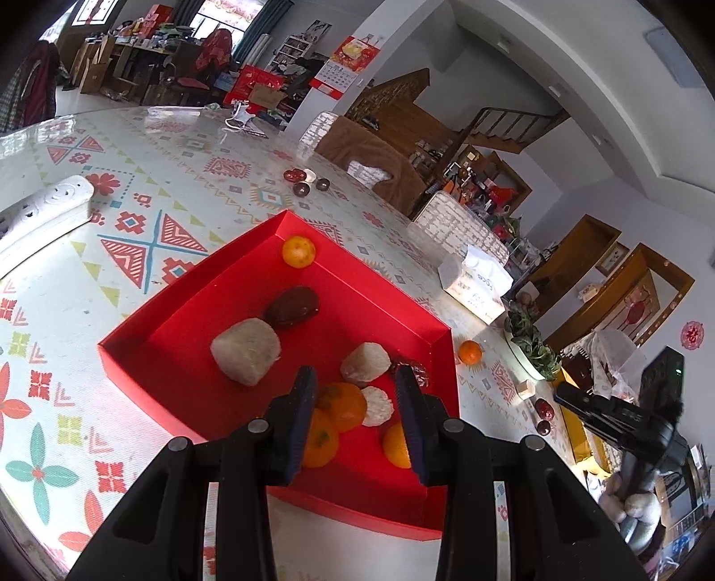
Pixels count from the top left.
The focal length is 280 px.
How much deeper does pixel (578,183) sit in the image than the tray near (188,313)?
3.06m.
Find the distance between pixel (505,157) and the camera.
3.82m.
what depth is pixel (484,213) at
2.79m.
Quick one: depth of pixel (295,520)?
0.12m.
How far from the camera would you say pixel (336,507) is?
0.10m.
